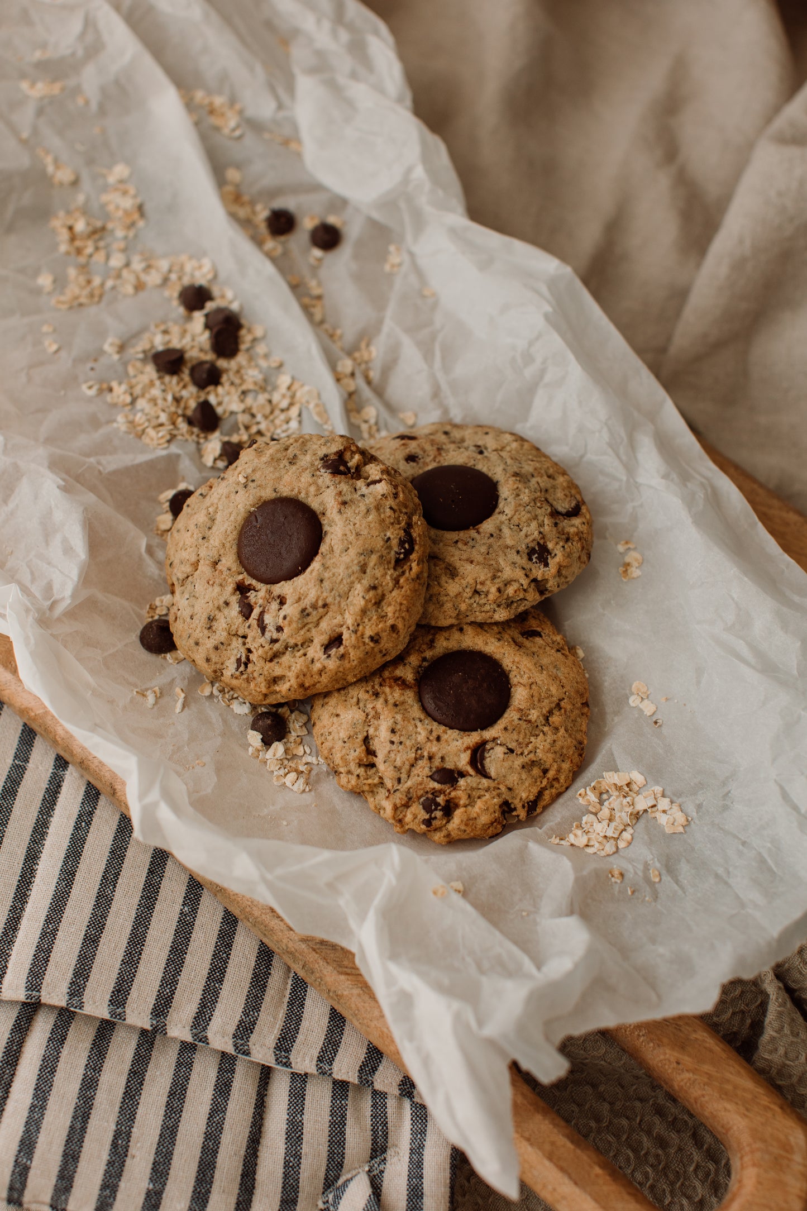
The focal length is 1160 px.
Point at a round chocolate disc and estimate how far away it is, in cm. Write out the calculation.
Location: (278, 540)
Opposite edges: (252, 575), (305, 504)
Size in pixels = √((305 - 252)² + (575 - 504)²) = 89 px
True size ≈ 2.5 cm
Depth = focal length · true size / size in pixels = 1160 · 2.5 / 89 = 32.6 cm
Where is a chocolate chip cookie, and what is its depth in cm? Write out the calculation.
Location: (461, 728)
Opposite edges: (330, 767), (587, 689)
Size in pixels = √((587 - 330)² + (767 - 689)²) = 269 px
True size ≈ 7.6 cm
Depth = focal length · true size / size in pixels = 1160 · 7.6 / 269 = 32.8 cm
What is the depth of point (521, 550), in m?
0.335
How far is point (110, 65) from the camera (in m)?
0.404
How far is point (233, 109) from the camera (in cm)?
41.4
